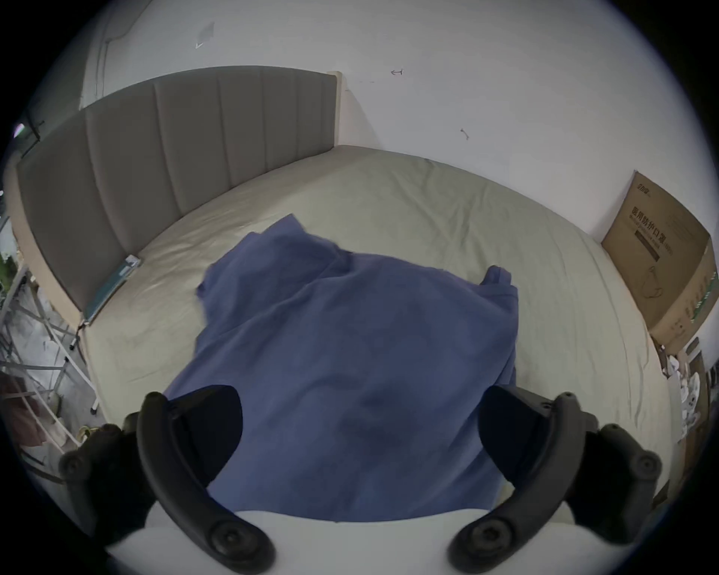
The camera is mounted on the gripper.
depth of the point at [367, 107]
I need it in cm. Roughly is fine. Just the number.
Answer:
74
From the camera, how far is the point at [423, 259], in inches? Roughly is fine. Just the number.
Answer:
12
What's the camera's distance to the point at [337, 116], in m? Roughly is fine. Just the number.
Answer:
0.78
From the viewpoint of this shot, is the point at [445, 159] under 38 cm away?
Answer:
Nope.
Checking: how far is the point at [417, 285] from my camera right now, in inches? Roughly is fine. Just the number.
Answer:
9
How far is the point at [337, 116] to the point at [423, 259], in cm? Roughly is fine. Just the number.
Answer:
92
